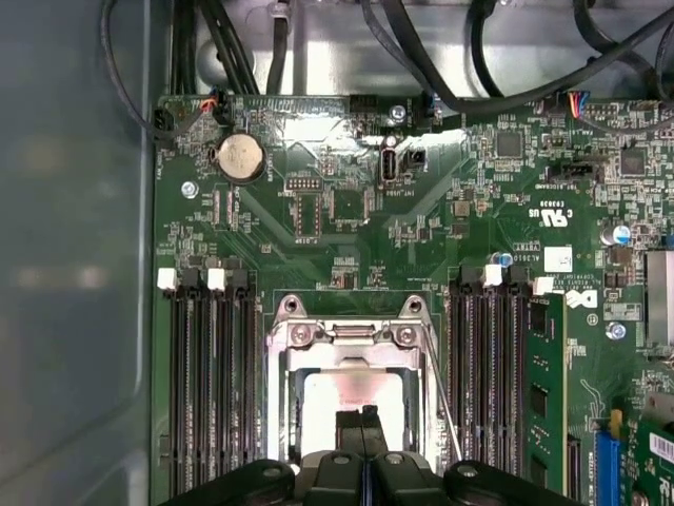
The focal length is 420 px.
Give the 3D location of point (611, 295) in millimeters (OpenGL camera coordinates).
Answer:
(128, -18, -191)

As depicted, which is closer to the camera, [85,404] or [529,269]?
[85,404]

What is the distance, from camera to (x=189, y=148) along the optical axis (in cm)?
19.1

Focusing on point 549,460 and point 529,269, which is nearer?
point 549,460

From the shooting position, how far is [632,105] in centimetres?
19.4

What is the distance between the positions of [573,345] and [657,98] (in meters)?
0.121

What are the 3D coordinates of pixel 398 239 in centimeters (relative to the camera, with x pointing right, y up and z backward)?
(2.9, 0.8, -19.0)

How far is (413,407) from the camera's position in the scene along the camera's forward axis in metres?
0.186

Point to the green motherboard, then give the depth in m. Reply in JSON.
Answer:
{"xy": [348, 233], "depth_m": 0.190}

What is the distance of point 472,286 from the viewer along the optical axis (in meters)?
0.180

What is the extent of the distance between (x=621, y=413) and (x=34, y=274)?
0.745 feet

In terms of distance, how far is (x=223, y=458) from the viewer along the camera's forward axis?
185mm

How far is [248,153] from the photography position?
18.4cm

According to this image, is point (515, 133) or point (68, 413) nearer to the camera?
point (68, 413)

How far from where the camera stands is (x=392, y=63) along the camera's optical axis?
0.677 feet

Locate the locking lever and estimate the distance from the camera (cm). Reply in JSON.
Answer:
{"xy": [443, 396], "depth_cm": 18.6}

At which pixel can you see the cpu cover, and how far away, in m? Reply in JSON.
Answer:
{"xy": [353, 337], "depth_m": 0.183}

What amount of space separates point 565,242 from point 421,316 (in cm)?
7.5

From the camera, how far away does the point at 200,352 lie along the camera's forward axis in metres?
0.185

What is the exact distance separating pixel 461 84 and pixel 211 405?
193 millimetres
